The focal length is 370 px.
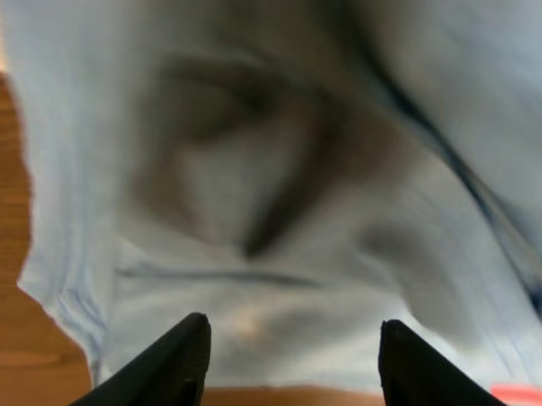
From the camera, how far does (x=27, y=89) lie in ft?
0.417

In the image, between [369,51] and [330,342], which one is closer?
[369,51]

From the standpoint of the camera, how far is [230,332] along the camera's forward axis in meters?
0.181

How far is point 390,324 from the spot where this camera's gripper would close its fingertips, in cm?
2.5

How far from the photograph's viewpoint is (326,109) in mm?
112

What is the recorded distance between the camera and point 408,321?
0.512 ft

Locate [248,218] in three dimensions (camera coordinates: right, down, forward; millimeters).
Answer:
(-8, 6, 140)

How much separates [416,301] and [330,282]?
0.037 meters

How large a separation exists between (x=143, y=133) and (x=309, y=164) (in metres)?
0.057

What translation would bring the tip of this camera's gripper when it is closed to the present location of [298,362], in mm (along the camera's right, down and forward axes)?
(8, 47, 90)

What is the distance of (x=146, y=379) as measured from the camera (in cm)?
6.2

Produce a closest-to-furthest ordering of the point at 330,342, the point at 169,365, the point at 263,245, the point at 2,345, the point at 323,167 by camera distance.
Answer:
1. the point at 169,365
2. the point at 323,167
3. the point at 263,245
4. the point at 330,342
5. the point at 2,345

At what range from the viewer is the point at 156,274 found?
0.547 feet

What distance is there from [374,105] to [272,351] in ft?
0.431

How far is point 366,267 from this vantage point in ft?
0.470

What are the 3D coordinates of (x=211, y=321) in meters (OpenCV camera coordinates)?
(-0.028, 0.057, 0.179)

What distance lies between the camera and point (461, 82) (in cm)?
10.0

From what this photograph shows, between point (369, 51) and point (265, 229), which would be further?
point (265, 229)

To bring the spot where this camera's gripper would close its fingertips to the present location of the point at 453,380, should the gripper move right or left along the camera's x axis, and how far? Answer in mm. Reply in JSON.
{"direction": "right", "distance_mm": 25}

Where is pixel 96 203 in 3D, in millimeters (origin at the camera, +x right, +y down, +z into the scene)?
(-68, 0, 150)

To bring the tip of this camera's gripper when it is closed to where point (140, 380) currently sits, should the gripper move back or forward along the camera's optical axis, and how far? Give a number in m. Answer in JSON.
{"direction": "back", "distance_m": 0.033}

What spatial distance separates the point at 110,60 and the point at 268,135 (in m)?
0.054

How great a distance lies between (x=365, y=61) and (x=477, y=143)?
0.142ft

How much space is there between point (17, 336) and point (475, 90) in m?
0.255

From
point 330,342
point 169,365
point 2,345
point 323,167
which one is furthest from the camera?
point 2,345

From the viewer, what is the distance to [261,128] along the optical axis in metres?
0.119

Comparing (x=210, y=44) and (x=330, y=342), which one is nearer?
(x=210, y=44)
